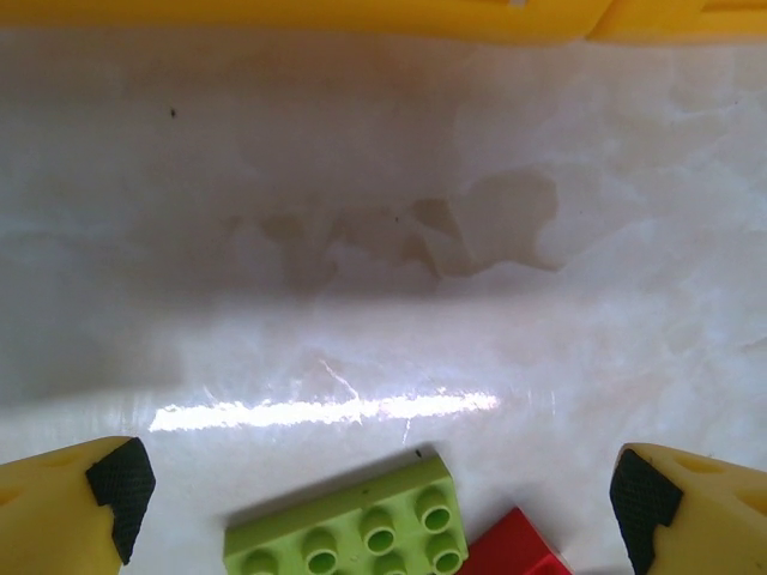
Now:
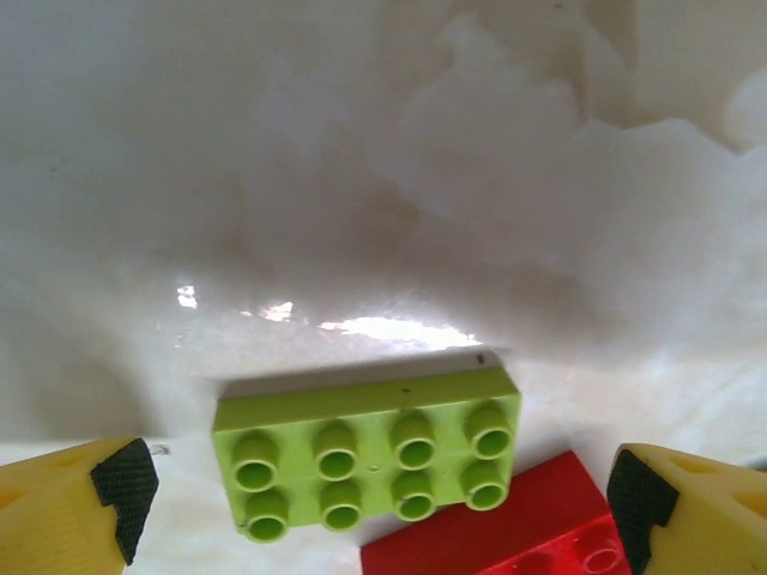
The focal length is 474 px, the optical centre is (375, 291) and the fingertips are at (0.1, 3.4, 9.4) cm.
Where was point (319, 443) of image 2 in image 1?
[306, 549]
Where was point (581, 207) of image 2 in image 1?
[457, 332]
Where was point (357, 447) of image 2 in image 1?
[336, 545]
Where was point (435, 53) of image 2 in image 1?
[325, 267]
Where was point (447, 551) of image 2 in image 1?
out of view
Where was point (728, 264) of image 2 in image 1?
[580, 341]
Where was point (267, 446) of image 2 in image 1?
[268, 560]
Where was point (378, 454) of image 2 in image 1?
[354, 547]
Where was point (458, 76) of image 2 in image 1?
[343, 275]
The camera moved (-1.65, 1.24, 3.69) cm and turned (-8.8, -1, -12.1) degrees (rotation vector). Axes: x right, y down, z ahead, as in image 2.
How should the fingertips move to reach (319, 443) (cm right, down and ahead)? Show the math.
In image 1: (306, 549)
Lens distortion: small
Corrected for the turn = (306, 549) rotated by (8.8, 1, 12.1) degrees = (277, 444)
Disparity in x = 277 - 319 = -42 px
Pixels from centre = 277 - 375 = -98 px
Depth = (focal length × move right - pixels from centre × move ahead) / disparity = (474 × (-1.65) - (-98) × 3.69) / (-42) = (-782.1 - (-361.62)) / (-42) = -420.48 / (-42) = 10.0 cm
Right of the camera = (x - centre x) × depth / focal length = (319 - 375) × 10.0 / 474 = -1.2 cm
Down from the camera = (y - centre y) × depth / focal length = (443 - 291) × 10.0 / 474 = 3.2 cm
Offset = (right, down, depth) - fingertips = (-1.2, 3.2, 10.0) - (0.1, 3.4, 9.4) = (-1.3, -0.2, 0.6) cm
Would closing now pinch that exact spot? maybe
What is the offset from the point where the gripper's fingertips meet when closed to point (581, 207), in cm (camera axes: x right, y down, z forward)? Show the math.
In image 1: (457, 332)
Lens distortion: small
Corrected for the turn = (457, 332) rotated by (8.8, 1, 12.1) degrees = (462, 277)
Disparity in x = 462 - 581 = -119 px
Pixels from centre = 462 - 375 = 87 px
Depth = (focal length × move right - pixels from centre × move ahead) / disparity = (474 × (-1.65) - 87 × 3.69) / (-119) = (-782.1 - 321.03) / (-119) = -1103.13 / (-119) = 9.3 cm
Right of the camera = (x - centre x) × depth / focal length = (581 - 375) × 9.3 / 474 = 4.0 cm
Down from the camera = (y - centre y) × depth / focal length = (207 - 291) × 9.3 / 474 = -1.6 cm
Offset = (right, down, depth) - fingertips = (4.0, -1.6, 9.3) - (0.1, 3.4, 9.4) = (3.9, -5.0, -0.1) cm
Would closing now pinch that exact spot? no
